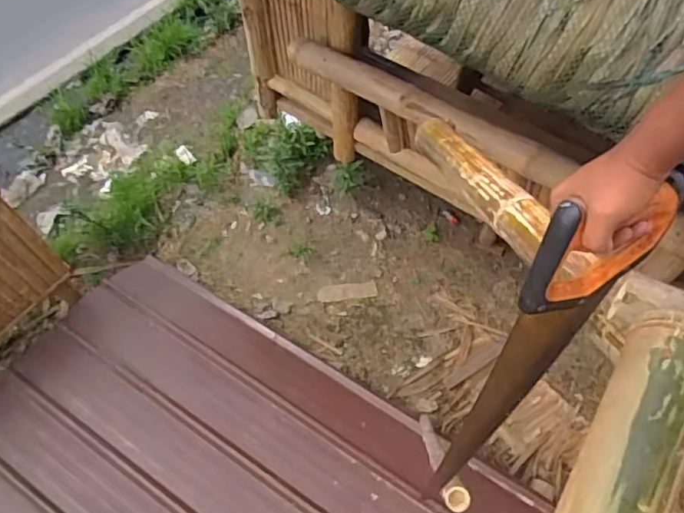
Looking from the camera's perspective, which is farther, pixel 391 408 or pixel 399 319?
pixel 399 319

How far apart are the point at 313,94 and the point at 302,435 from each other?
1.392 metres

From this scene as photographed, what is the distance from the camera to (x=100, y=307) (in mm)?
2321

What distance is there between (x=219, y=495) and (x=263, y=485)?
158 mm

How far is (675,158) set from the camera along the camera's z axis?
46.1cm

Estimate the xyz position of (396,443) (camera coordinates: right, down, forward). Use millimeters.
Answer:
(213, 732, 2229)

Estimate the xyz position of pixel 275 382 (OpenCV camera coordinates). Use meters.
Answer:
(-0.276, 0.521, 2.351)

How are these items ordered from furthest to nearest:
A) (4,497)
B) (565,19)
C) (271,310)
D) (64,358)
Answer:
(271,310)
(64,358)
(4,497)
(565,19)

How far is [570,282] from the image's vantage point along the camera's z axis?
1.871 feet

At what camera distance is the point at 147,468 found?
6.851ft

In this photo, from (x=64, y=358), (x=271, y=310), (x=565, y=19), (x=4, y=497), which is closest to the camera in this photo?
(x=565, y=19)

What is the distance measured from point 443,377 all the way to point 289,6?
1725 millimetres

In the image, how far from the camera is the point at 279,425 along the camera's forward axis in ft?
7.305

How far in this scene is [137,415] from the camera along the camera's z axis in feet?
7.117

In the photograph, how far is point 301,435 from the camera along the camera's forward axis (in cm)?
220.7

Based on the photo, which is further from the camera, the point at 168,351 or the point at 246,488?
the point at 168,351

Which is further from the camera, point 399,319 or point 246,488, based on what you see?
point 399,319

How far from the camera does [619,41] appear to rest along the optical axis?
0.894m

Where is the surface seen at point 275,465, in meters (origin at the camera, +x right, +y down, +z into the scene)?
(-0.247, 0.782, 2.126)

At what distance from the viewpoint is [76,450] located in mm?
2150

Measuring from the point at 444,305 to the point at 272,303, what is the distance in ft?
2.846

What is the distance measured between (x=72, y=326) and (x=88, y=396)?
0.919 feet

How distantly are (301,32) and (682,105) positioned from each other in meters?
1.809
